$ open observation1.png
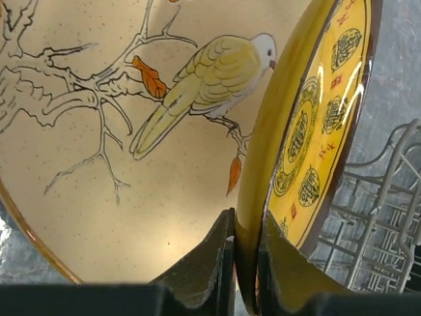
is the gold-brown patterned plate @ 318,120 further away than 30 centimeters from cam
nope

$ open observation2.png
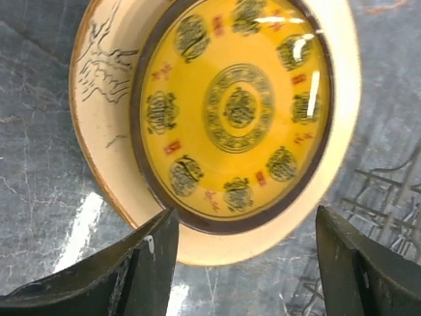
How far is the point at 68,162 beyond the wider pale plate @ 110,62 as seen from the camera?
roughly 3.0 centimeters

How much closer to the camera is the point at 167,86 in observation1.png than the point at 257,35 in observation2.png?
6.2 centimeters

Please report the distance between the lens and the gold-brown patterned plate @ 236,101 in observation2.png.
roughly 23.2 centimeters

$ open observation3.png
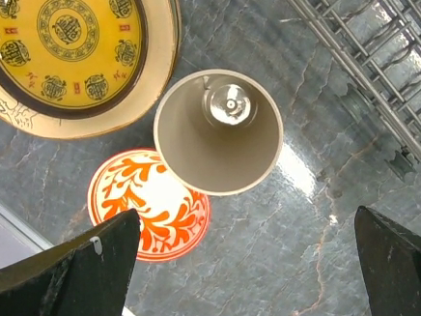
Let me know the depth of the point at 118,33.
roughly 34.6 centimeters

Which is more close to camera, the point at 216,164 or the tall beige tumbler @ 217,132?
the point at 216,164

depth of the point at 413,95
roughly 34.8 centimeters

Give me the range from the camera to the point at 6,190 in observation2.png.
roughly 20.0 centimeters

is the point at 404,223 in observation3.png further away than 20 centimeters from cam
yep

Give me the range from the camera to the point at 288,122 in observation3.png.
roughly 37.7 centimeters

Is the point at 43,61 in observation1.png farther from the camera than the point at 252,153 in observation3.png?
nope

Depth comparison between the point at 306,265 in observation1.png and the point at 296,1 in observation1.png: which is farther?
the point at 296,1 in observation1.png

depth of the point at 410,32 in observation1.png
roughly 41.0 centimeters

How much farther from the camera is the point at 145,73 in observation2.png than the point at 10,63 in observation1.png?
7.9 centimeters

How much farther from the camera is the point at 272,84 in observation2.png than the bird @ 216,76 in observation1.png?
5.9 centimeters

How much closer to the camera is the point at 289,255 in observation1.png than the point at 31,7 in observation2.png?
9.4 centimeters

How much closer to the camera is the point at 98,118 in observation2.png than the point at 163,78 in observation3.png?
15.8 centimeters

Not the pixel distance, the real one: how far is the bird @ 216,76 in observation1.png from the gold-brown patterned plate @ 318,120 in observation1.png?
roughly 5.7 centimeters

